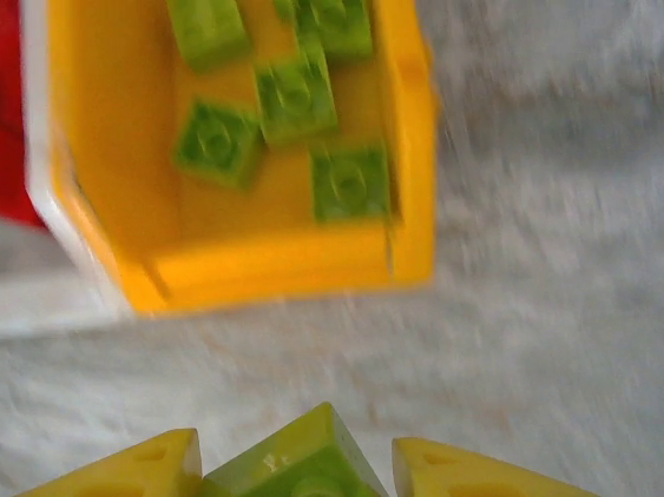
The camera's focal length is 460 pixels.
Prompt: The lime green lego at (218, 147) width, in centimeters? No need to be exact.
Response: 3 cm

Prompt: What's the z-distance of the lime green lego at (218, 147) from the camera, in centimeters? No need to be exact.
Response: 20 cm

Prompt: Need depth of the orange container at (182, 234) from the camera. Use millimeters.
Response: 218 mm

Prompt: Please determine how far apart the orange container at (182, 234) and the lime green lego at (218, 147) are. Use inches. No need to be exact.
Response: 2 in

